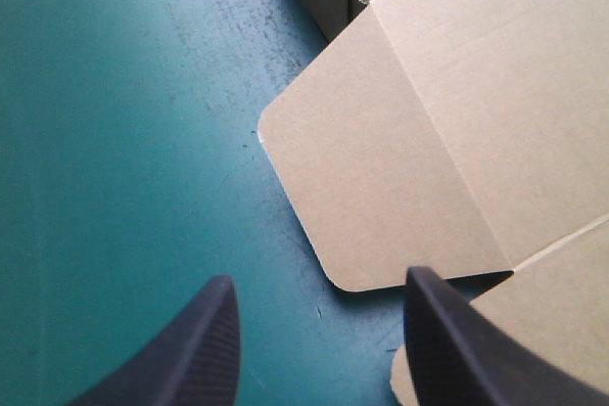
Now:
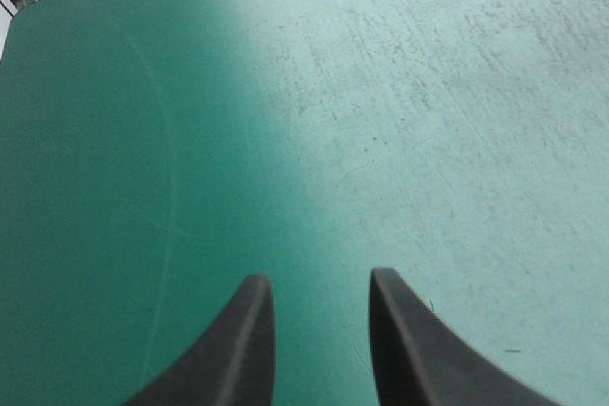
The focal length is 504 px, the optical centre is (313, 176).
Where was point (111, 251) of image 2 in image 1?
out of view
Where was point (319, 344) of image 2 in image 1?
hidden
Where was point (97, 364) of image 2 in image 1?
out of view
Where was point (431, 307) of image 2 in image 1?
[319, 315]
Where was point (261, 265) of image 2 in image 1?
[146, 289]
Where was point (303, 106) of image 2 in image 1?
[173, 96]
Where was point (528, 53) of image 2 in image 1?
hidden
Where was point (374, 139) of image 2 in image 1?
[252, 133]
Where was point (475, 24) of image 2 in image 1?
out of view
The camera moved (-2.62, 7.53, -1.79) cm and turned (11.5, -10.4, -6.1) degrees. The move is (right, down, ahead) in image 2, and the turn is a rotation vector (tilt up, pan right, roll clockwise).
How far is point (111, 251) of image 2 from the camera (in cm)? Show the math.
Match in image 1: out of view, so can't triangulate
Depth ≈ 40.2 cm
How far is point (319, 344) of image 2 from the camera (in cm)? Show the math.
Match in image 1: hidden, so can't triangulate
Depth ≈ 32.0 cm
